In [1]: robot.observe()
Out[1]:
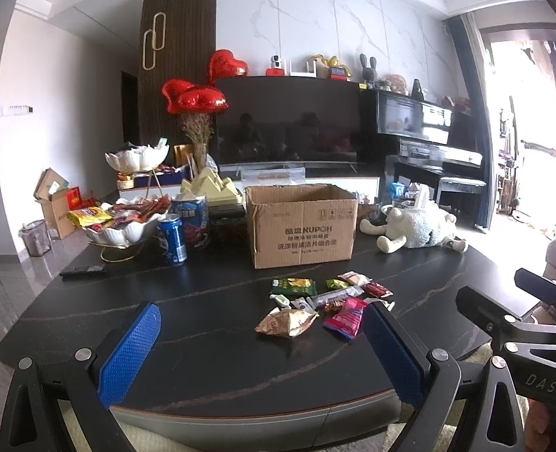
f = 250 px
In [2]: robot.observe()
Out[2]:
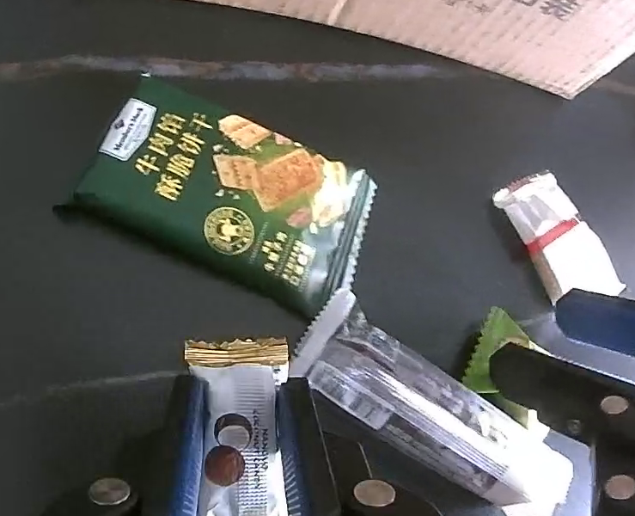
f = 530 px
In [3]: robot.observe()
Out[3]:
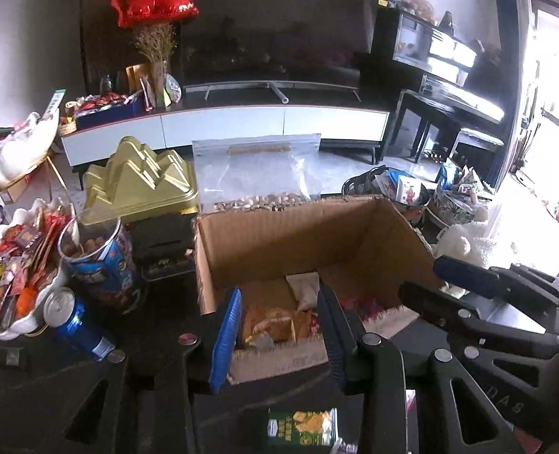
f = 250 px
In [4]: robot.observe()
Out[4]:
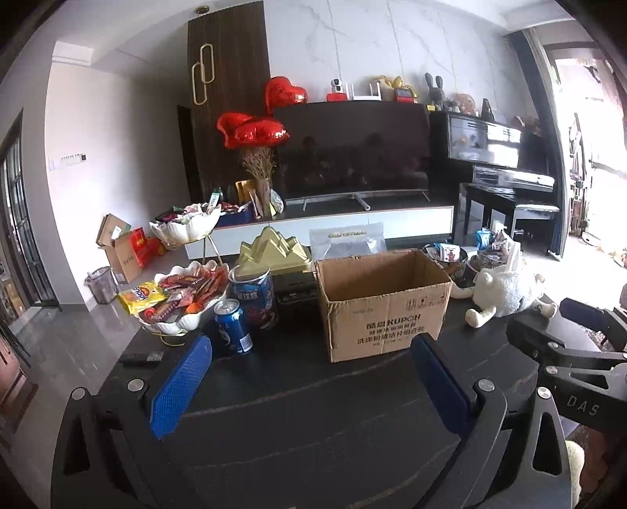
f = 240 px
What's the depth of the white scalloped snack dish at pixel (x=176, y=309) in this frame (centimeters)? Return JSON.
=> {"result_cm": 46.5}
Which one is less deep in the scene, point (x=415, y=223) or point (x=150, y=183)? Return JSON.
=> {"result": "point (x=415, y=223)"}
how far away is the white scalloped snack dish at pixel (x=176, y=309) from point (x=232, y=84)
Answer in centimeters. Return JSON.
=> {"result_cm": 174.6}
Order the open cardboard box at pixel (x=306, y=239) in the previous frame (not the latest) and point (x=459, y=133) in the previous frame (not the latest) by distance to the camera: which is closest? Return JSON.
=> {"result": "open cardboard box at pixel (x=306, y=239) in the previous frame (not the latest)"}
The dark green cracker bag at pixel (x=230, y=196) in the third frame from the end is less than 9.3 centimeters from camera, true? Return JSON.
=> {"result": false}
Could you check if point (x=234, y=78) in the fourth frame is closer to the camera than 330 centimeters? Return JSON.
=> {"result": true}
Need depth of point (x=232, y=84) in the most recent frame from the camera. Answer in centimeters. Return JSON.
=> {"result_cm": 136.3}
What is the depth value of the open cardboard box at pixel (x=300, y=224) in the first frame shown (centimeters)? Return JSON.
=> {"result_cm": 50.6}
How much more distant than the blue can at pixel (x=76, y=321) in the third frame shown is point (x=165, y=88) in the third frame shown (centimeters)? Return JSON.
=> {"result_cm": 89.6}
